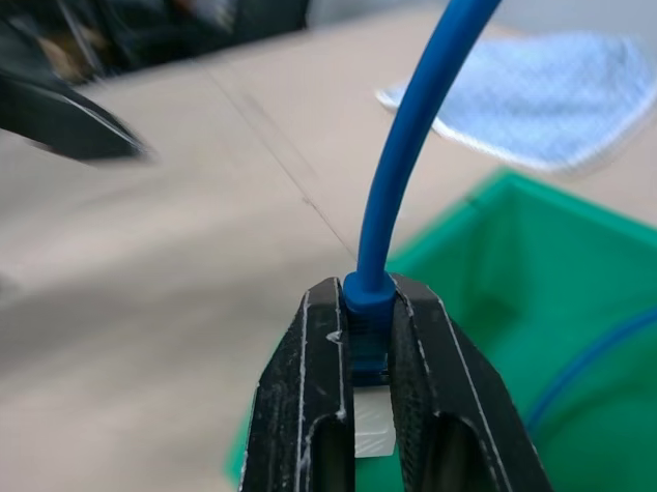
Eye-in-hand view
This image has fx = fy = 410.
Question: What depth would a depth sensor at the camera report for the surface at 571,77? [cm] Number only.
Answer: 37.4

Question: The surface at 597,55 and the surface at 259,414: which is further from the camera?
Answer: surface at 597,55

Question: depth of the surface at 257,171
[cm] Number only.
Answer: 36.6

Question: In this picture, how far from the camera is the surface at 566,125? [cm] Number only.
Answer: 34.5

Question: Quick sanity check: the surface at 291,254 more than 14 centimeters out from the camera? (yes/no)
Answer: Yes.

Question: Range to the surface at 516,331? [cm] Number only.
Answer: 19.9

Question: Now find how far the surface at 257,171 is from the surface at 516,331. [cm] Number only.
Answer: 25.2

